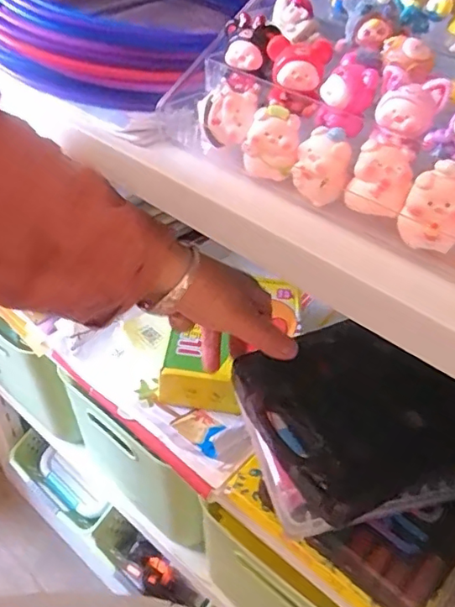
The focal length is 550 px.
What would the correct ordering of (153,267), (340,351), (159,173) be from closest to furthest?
(159,173) → (153,267) → (340,351)

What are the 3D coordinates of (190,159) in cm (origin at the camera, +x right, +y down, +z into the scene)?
(-2.2, -8.5, 33.1)

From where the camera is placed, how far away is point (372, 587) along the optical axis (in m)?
0.376

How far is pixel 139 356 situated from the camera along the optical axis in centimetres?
55.8

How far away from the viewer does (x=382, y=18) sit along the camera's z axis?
30.6 centimetres

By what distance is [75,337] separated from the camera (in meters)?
0.557

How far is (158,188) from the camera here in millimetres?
327

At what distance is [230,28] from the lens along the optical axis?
336 mm

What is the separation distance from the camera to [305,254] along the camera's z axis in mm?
273

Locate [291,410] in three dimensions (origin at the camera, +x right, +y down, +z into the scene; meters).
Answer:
(0.048, 0.080, 0.406)

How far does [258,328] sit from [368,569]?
0.598 ft

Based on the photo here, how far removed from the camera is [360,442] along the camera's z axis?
1.280 ft

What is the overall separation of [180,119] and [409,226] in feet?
0.551

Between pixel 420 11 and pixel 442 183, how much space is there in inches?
5.21

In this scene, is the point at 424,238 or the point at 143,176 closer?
the point at 424,238

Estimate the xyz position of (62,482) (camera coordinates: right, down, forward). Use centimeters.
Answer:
(-27.5, 30.0, 92.0)

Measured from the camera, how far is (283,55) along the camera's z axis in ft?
1.035

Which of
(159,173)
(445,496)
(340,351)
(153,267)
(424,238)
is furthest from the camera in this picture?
(340,351)

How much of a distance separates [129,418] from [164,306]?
0.173 meters

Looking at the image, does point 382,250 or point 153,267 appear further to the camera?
point 153,267

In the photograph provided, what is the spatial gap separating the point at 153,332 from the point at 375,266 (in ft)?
1.159

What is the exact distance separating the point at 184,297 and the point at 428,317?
0.176 metres

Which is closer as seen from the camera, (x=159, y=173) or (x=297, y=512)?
(x=159, y=173)
